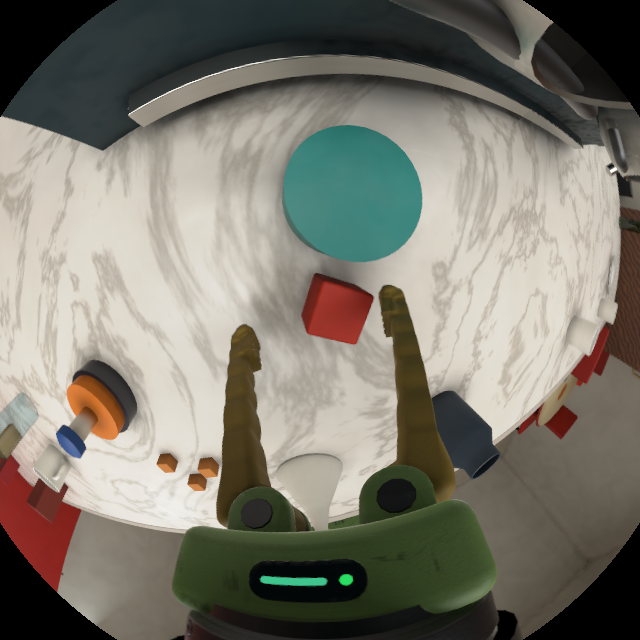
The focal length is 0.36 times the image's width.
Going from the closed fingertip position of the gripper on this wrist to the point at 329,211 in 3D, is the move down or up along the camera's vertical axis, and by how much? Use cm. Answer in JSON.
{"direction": "up", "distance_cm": 7.5}

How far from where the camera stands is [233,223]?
0.18m

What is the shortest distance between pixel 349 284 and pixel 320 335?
0.05 m

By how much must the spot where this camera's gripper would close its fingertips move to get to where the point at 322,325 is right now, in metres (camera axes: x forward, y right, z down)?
(0.007, 0.004, 0.005)

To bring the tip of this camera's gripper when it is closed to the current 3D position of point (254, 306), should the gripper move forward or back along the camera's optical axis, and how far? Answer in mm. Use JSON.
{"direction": "forward", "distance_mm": 38}

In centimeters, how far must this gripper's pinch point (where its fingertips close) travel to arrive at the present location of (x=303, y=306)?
5.1

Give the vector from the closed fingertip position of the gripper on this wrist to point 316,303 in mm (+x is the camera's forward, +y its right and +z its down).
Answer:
(1, 0, -12)

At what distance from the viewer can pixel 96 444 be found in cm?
23.3

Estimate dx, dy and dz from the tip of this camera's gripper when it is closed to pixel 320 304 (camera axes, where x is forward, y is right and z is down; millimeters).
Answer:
(1, 3, -11)

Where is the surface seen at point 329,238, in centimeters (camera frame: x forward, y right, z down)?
(15.5, 0.7, -5.8)

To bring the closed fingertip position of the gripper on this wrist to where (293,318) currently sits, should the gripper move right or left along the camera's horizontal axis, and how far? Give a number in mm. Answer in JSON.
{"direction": "left", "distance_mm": 24}

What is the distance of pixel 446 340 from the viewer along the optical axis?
27.1cm

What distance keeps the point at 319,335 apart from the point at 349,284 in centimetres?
5.4

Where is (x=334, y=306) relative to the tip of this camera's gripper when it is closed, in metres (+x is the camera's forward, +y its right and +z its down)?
(0.004, 0.014, -0.010)

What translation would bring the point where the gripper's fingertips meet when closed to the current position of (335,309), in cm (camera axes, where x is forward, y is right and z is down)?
(0.5, 1.4, -0.7)

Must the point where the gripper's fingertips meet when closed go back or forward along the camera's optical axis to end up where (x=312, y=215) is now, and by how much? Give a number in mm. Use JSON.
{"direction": "back", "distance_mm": 27}

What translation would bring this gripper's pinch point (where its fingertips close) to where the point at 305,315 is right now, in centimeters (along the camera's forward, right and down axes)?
(2.6, -1.0, -0.3)

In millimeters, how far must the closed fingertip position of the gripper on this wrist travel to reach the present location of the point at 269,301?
63

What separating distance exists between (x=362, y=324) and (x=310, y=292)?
0.05m

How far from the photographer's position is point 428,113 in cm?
16.5
